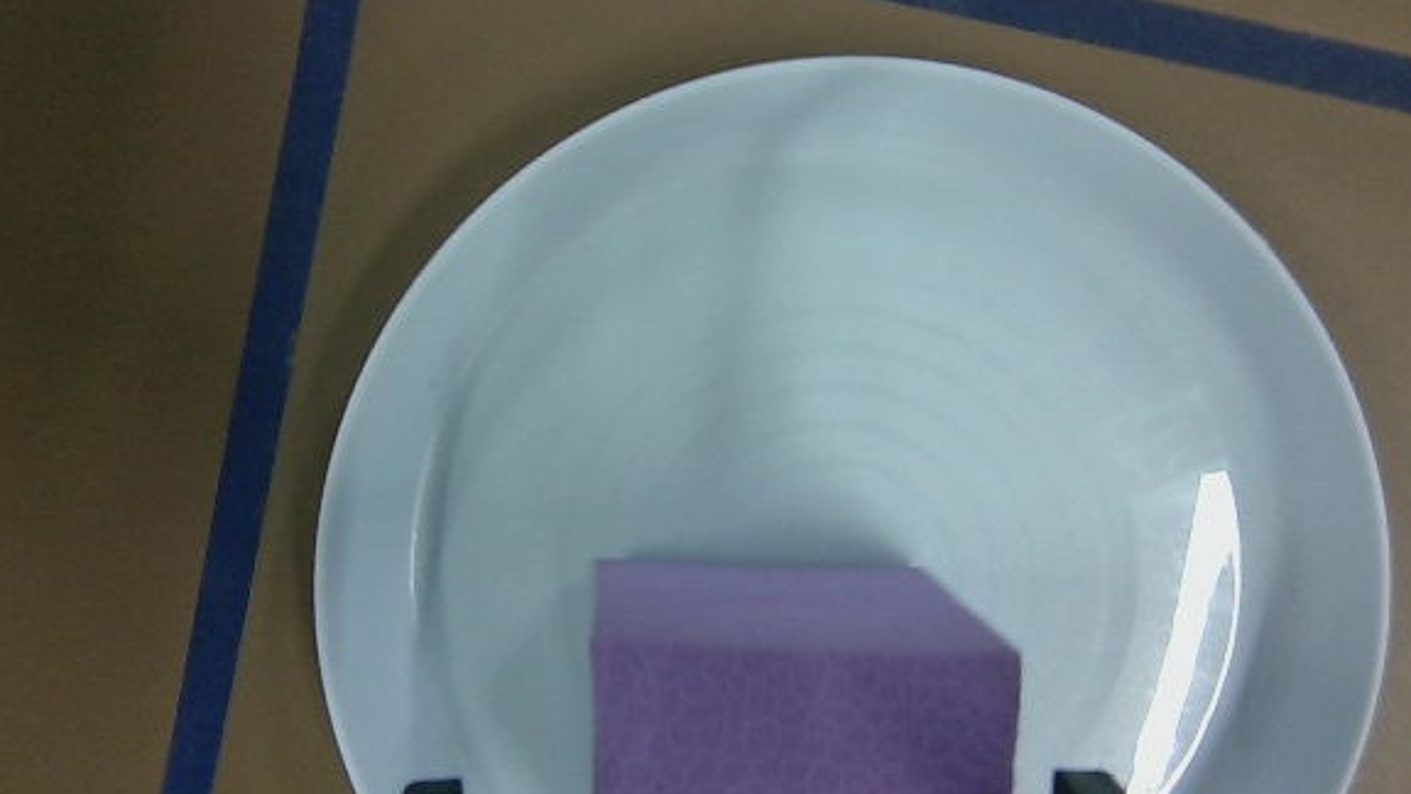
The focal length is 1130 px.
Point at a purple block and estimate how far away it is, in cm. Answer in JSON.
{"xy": [804, 775], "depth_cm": 16.0}
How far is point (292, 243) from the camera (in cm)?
21.9
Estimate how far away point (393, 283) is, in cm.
21.9
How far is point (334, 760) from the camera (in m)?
0.23
